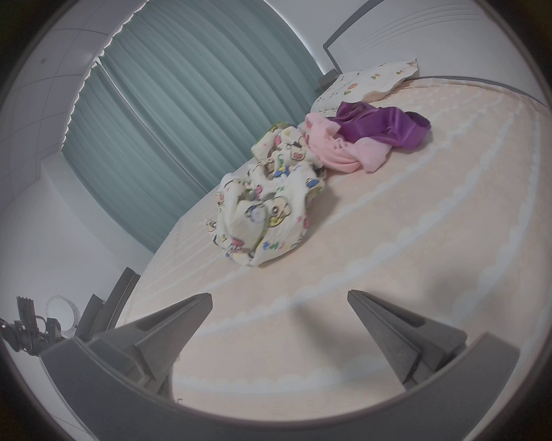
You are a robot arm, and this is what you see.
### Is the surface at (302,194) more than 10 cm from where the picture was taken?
Yes.

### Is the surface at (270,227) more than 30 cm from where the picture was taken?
No.

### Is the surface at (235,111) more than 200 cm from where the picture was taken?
No.

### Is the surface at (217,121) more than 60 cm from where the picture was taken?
Yes.

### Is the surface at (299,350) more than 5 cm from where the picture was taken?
Yes.

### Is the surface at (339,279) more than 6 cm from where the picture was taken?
Yes.

